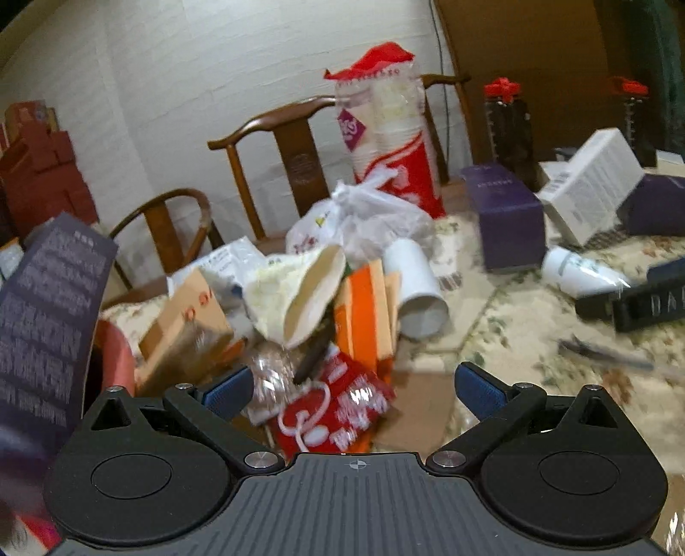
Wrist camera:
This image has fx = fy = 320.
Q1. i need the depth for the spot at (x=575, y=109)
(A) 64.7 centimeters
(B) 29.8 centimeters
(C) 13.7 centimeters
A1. (A)

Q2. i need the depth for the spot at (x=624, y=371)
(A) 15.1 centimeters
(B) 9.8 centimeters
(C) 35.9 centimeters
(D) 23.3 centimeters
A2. (A)

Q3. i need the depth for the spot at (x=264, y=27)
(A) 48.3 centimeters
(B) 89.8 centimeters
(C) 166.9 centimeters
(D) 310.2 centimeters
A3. (B)

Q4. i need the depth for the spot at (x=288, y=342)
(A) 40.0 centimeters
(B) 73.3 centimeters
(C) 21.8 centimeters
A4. (C)

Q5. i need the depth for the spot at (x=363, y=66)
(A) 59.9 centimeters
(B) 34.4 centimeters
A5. (B)

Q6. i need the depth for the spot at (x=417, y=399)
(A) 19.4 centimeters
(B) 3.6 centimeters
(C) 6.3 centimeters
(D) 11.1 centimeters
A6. (A)

